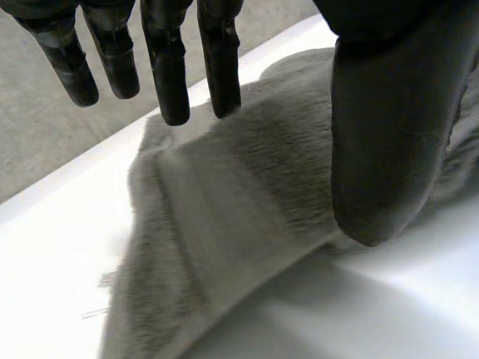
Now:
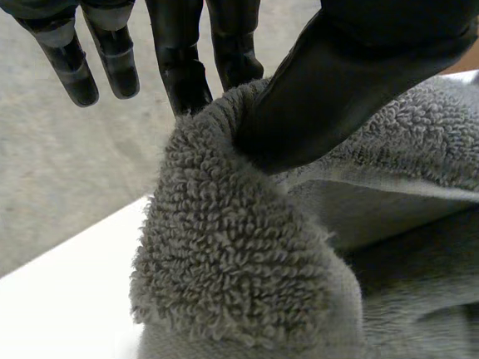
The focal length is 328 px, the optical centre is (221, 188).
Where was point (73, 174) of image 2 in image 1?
[25, 114]
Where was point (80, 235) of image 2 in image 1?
[41, 181]
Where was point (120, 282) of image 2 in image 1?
[73, 213]
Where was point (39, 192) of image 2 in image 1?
out of view
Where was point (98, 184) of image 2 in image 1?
[56, 125]
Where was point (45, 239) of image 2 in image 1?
[3, 187]
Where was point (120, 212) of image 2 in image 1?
[85, 154]
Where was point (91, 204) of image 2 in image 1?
[51, 146]
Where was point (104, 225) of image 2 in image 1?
[66, 168]
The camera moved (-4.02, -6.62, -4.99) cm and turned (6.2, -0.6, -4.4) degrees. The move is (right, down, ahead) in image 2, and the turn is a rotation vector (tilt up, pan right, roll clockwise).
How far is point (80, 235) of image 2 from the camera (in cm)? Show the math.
Same point in image 1: (41, 181)
Lens distortion: small
With the camera's turn undone = (41, 181) rotated by (-6.2, 0.6, 4.4) degrees = (45, 203)
Disparity in x = 45 − 80 = -35 px
Pixels from centre = 45 − 221 = -176 px
Depth = (focal length × move right − pixels from centre × move ahead) ÷ disparity = (328 × (-4.02) − (-176) × (-4.99)) ÷ (-35) = (-1318.56 − 878.24) ÷ (-35) = -2196.8 ÷ (-35) = 62.8 cm
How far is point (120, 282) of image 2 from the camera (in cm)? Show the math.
Same point in image 1: (73, 213)
Lens distortion: small
With the camera's turn undone = (73, 213) rotated by (-6.2, 0.6, 4.4) degrees = (72, 237)
Disparity in x = 72 − 120 = -48 px
Pixels from centre = 72 − 221 = -149 px
Depth = (focal length × move right − pixels from centre × move ahead) ÷ disparity = (328 × (-4.02) − (-149) × (-4.99)) ÷ (-48) = (-1318.56 − 743.51) ÷ (-48) = -2062.07 ÷ (-48) = 43.0 cm
